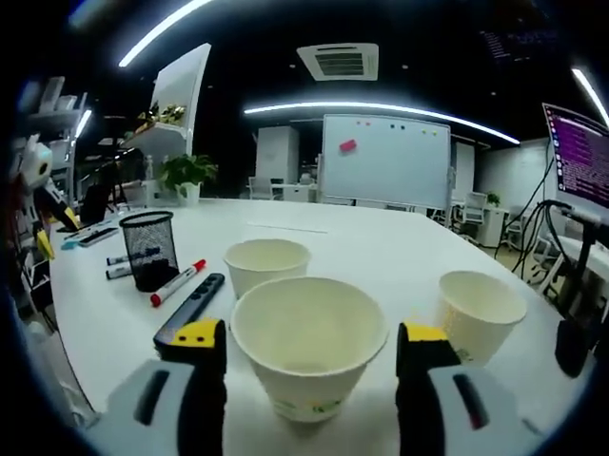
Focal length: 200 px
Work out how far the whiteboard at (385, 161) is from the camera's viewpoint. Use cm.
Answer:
120.7 centimetres.
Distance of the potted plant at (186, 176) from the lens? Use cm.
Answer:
89.7 centimetres.
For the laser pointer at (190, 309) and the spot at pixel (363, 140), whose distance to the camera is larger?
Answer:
The spot at pixel (363, 140).
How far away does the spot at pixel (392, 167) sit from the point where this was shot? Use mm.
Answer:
1203 millimetres.
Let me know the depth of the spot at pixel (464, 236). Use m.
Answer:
3.155 metres.
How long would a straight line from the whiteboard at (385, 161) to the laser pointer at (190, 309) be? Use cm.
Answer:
130.8 centimetres.
